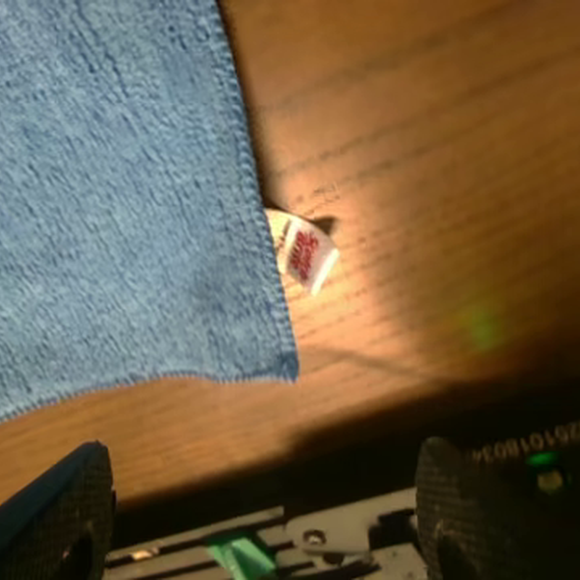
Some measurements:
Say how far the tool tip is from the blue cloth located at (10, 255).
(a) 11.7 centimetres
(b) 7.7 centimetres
a

